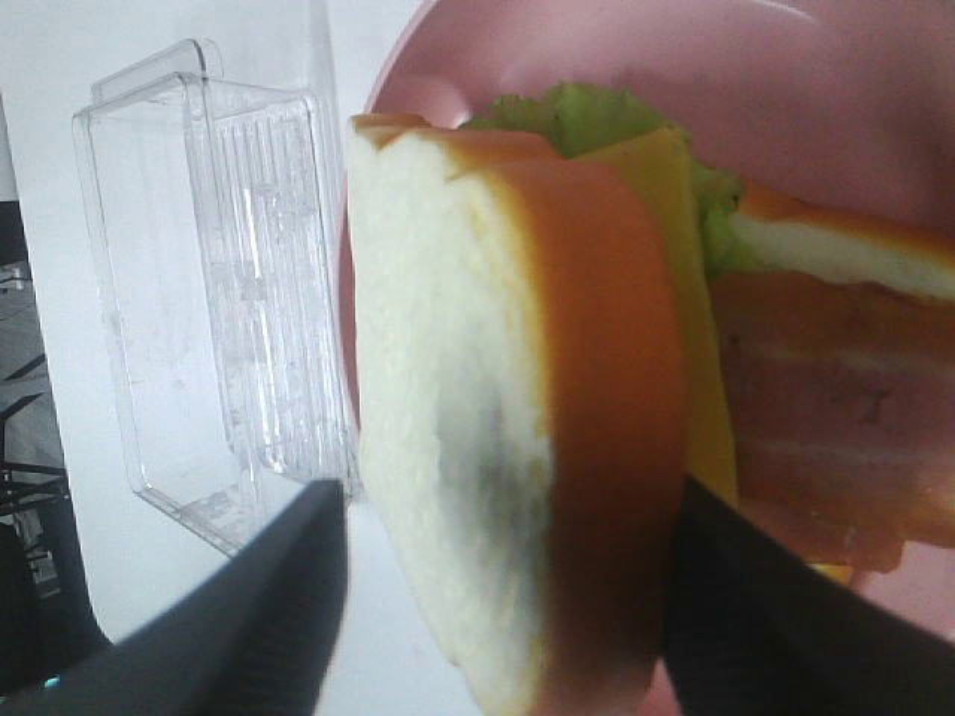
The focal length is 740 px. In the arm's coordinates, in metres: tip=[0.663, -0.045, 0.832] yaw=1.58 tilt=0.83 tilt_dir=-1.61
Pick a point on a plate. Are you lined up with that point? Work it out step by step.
Plate: pixel (816, 97)
Spot straight below the gripper: (478, 523)
Error right in the image ≈ 0.009 m
Error up in the image ≈ 0.065 m
Image right, in the arm's axes = (cos(yaw), sin(yaw)) = (cos(1.58), sin(1.58)) = (-0.009, 1.000)
Image up, in the arm's axes = (-sin(yaw), cos(yaw)) = (-1.000, -0.009)
Move = error right × image right + error up × image up = 0.009 × (-0.009, 1.000) + 0.065 × (-1.000, -0.009) = (-0.065, 0.008) m
Goal = tip + move = (0.663, -0.045) + (-0.065, 0.008) = (0.598, -0.037) m
Distance to move = √((-0.065)² + 0.008²) = 0.065 m
Lined up (within 0.02 m)? 0.065 ≥ 0.02, so no
